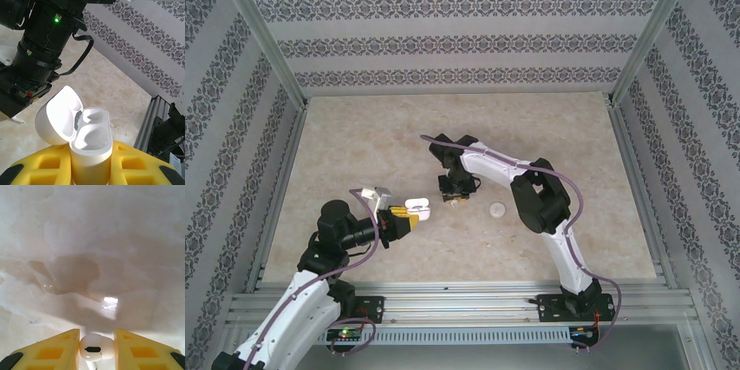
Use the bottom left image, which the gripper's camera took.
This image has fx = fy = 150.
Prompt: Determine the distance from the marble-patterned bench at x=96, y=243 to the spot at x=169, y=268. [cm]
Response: The distance is about 3.9 cm.

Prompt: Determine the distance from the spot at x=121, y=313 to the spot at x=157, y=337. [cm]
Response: The distance is about 2.9 cm.

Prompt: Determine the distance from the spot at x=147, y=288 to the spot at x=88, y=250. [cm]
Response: The distance is about 3.8 cm.

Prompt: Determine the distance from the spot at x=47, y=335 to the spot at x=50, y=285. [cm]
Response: The distance is about 4.4 cm.

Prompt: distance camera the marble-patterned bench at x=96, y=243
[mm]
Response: Maybe 75 mm.

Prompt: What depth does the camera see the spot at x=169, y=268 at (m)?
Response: The spot at x=169, y=268 sits about 0.075 m away.

